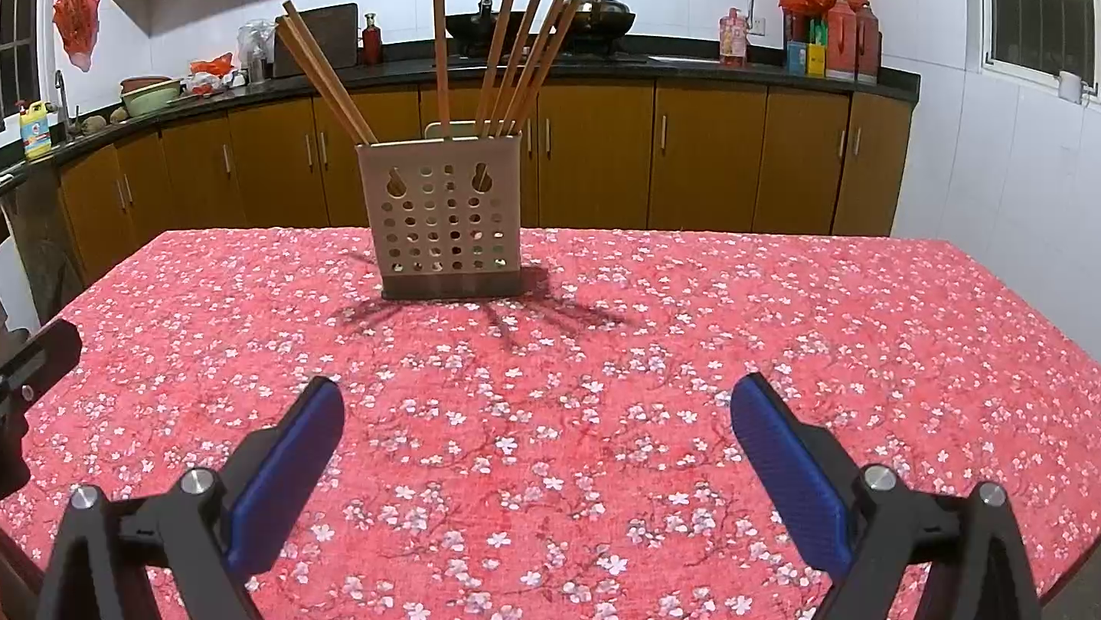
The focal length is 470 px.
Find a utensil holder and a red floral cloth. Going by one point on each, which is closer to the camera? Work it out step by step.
Utensil holder: pixel (440, 198), depth ≈ 37.4 cm
Red floral cloth: pixel (538, 493), depth ≈ 22.9 cm
Compare the depths: 22.9 < 37.4
Closer: red floral cloth
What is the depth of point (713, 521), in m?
0.205
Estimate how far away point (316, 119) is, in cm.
143.3
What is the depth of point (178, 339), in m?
0.335
